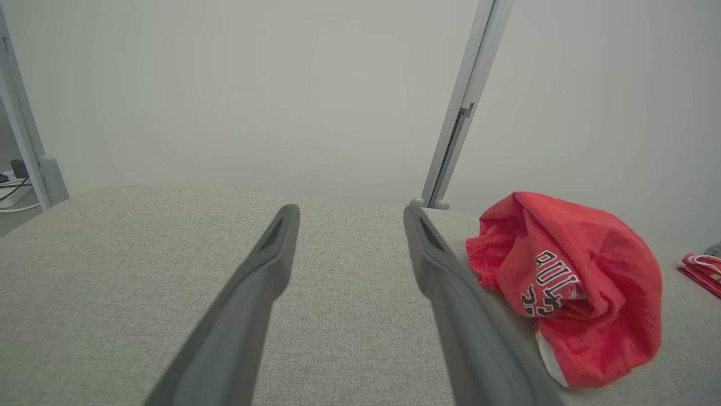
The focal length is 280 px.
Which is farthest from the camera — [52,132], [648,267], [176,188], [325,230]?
[52,132]

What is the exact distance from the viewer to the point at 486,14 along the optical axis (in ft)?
1.820

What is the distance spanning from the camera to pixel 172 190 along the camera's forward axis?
39.7 cm

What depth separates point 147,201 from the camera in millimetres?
361

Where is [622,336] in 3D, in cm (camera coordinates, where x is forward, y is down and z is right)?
(19.3, 10.4, 19.5)

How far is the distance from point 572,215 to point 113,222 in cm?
46.2

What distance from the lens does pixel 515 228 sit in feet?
0.881

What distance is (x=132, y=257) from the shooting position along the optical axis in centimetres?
26.0

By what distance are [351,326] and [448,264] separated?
17.5cm

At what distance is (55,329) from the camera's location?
0.188 metres

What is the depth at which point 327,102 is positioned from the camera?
0.627 meters

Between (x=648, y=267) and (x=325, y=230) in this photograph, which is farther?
(x=325, y=230)

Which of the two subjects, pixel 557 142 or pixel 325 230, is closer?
pixel 325 230

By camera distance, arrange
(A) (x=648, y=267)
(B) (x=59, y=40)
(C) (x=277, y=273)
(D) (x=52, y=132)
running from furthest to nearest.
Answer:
(D) (x=52, y=132), (B) (x=59, y=40), (A) (x=648, y=267), (C) (x=277, y=273)

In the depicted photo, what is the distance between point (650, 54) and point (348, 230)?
81.4 centimetres

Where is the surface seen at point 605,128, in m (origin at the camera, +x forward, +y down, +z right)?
(0.672, -0.172, 0.624)

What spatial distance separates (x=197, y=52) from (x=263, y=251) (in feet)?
2.158

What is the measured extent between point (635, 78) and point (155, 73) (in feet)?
3.592

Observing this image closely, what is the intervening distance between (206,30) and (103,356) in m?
0.596

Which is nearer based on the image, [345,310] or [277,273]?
[277,273]

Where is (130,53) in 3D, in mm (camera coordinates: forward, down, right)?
(561, -301, -480)

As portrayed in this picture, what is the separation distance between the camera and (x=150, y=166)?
2.238 feet

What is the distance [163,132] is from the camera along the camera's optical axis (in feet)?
2.112
